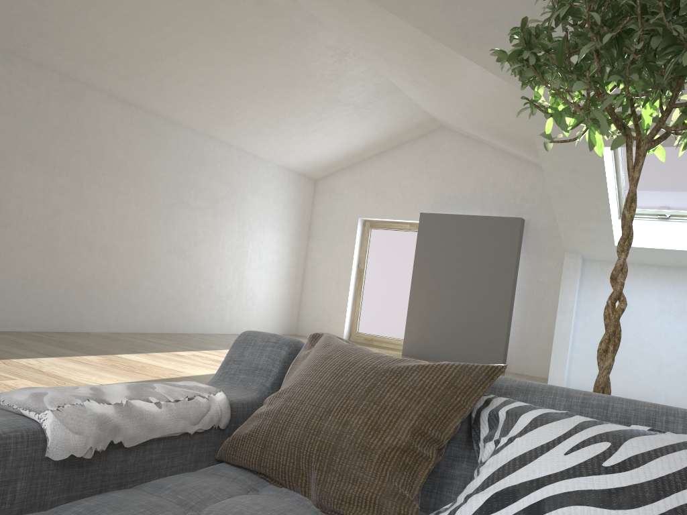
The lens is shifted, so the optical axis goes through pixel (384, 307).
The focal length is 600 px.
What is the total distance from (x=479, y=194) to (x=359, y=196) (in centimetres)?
213

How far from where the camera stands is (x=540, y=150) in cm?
583

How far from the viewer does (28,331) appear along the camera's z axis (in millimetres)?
6355

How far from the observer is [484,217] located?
8780mm

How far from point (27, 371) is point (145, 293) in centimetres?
355

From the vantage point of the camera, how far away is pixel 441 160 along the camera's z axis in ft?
31.2

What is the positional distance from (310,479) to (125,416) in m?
0.37

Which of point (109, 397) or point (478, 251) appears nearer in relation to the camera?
point (109, 397)

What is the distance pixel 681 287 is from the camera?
278 inches

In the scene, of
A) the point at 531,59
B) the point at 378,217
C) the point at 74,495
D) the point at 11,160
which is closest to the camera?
the point at 74,495

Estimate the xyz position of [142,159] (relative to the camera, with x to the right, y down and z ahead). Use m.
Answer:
(-2.99, -1.82, 7.36)

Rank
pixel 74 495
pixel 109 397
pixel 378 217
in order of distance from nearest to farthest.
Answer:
pixel 74 495, pixel 109 397, pixel 378 217

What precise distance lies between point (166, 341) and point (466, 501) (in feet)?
21.8

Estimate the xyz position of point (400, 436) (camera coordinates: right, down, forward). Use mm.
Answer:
(30, 251, 1149)

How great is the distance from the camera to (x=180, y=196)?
26.1 ft

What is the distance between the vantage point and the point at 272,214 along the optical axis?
9663 mm

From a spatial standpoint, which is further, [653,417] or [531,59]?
[531,59]

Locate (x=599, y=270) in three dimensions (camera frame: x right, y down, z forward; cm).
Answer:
(270, -46, 749)

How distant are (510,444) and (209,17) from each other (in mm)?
6140

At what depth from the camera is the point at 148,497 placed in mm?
1094

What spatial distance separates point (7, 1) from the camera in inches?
206

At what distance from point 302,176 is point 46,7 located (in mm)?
5153

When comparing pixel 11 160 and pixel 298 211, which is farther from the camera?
pixel 298 211
